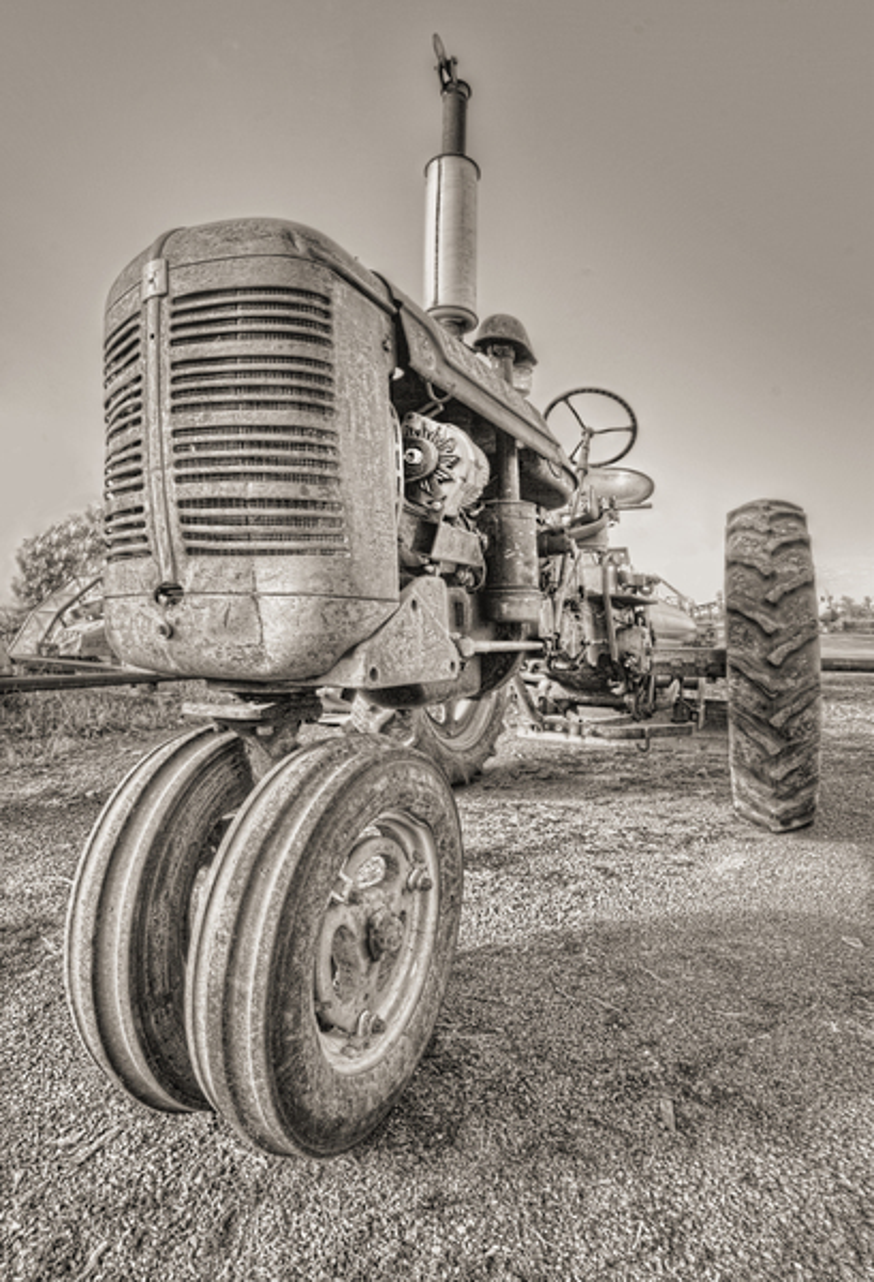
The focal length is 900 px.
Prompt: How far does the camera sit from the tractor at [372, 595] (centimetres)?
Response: 178.5 centimetres

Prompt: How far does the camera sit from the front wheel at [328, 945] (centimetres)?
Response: 161.4 centimetres

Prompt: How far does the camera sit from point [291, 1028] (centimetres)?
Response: 145.2 centimetres

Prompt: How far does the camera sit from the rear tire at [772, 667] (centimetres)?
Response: 338.3 centimetres

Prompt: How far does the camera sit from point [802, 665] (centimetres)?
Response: 338.3 centimetres

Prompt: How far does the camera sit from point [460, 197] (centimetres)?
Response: 439.4 centimetres

